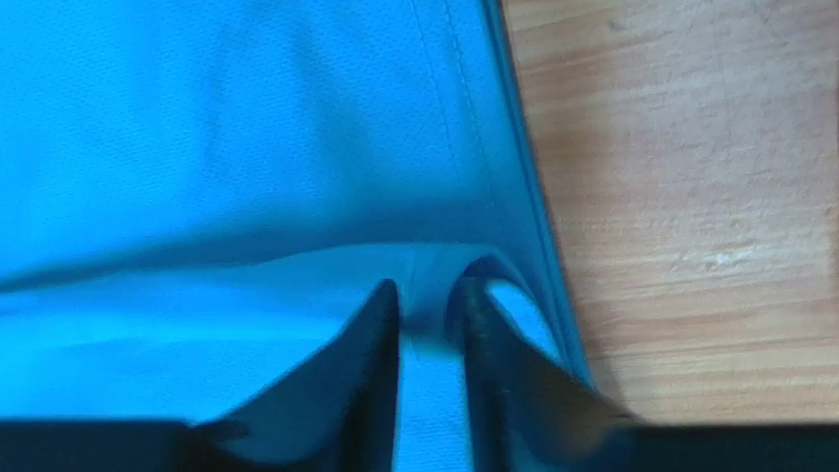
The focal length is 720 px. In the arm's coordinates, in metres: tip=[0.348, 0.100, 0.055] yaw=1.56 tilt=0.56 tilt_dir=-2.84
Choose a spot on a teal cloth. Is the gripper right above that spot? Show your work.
Teal cloth: at (69, 59)
Going straight down, the gripper lands at: (465, 218)
Error right in the picture ~ -0.107 m
Error up in the picture ~ 0.040 m
Picture right, in the arm's axes = (cos(yaw), sin(yaw)) = (cos(1.56), sin(1.56)) = (0.011, 1.000)
Picture up, in the arm's axes = (-sin(yaw), cos(yaw)) = (-1.000, 0.011)
Move = error right * picture right + error up * picture up = -0.107 * (0.011, 1.000) + 0.040 * (-1.000, 0.011) = (-0.041, -0.107) m
New position = tip + move = (0.348, 0.100) + (-0.041, -0.107) = (0.307, -0.007) m
Distance to move = sqrt((-0.041)**2 + (-0.107)**2) = 0.115 m
Lined up (within 0.02 m)? 0.115 >= 0.02, so no
